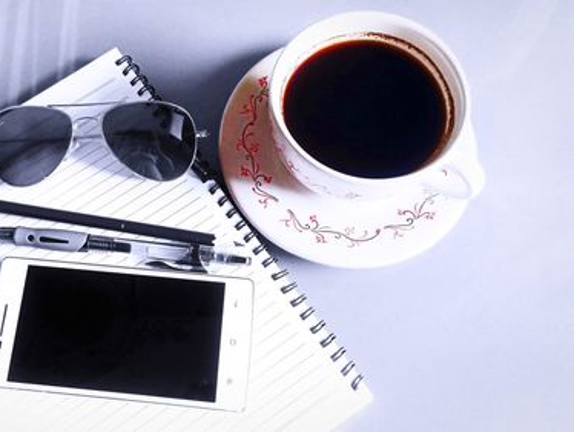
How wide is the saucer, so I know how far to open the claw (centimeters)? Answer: 12.3 centimetres
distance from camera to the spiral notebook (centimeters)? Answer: 64.7 centimetres
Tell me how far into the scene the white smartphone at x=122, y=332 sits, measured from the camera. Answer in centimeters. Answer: 62.0 centimetres
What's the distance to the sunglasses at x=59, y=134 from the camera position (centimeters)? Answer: 64.8 centimetres
